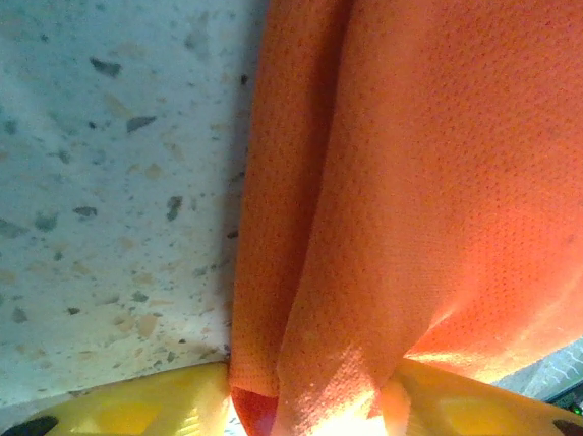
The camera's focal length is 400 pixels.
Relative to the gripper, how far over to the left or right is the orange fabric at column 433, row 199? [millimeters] Right by 25 millimeters
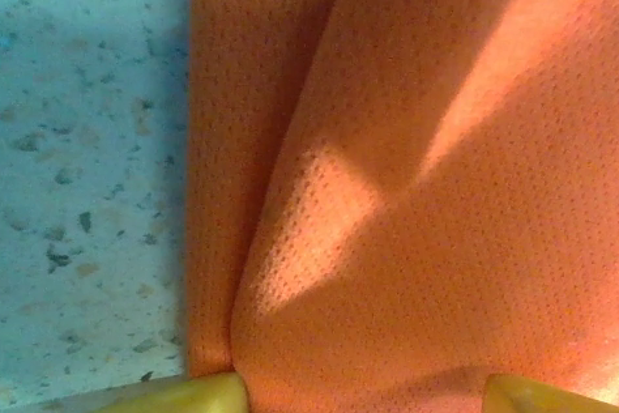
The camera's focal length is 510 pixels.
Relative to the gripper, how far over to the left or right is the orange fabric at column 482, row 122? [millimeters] Right by 16 millimeters
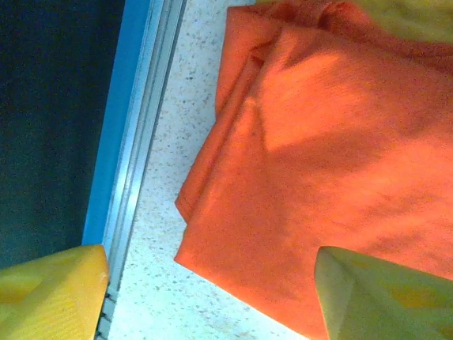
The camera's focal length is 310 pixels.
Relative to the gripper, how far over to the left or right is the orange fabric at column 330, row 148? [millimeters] Right by 63 millimeters
